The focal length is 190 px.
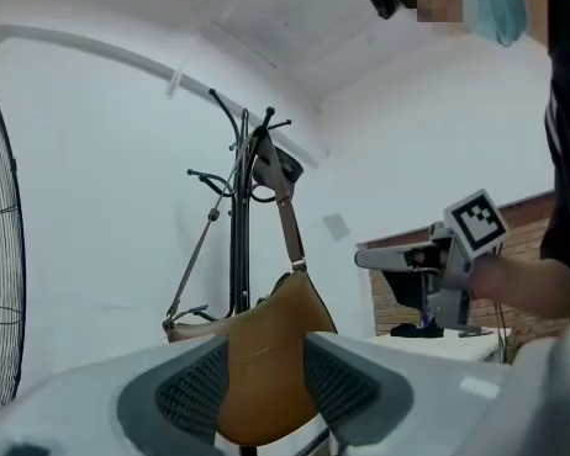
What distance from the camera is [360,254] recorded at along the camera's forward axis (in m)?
0.241

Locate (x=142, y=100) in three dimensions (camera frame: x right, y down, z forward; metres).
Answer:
(-0.609, -0.584, 0.612)

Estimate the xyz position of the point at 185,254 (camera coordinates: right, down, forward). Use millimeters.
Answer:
(-360, 92, 617)

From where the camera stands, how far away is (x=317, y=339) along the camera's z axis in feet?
0.311

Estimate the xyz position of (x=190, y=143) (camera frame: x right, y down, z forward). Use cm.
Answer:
(-41.9, -39.2, 75.5)

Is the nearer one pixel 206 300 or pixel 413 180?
pixel 206 300

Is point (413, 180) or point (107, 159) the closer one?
point (107, 159)

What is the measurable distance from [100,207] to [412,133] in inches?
83.33

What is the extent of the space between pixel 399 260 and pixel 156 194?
73.6 cm

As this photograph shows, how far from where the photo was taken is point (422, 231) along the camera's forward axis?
126.9 cm

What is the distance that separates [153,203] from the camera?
0.575 meters

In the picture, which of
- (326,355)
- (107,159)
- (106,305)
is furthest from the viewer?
(107,159)

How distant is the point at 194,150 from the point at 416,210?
4.996ft

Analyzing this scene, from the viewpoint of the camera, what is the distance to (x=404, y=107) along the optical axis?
150.3 centimetres

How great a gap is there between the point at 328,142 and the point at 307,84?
2.509 feet

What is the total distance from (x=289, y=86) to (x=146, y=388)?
88.71 inches

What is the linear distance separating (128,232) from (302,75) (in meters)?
2.248

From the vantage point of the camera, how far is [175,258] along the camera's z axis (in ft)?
1.925

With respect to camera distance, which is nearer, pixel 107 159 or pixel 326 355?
pixel 326 355

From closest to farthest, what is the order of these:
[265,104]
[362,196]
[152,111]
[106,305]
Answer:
[106,305] < [152,111] < [265,104] < [362,196]

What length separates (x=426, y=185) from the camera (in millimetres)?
1287

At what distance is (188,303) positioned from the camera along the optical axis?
56.8 cm

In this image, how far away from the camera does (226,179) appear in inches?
33.74
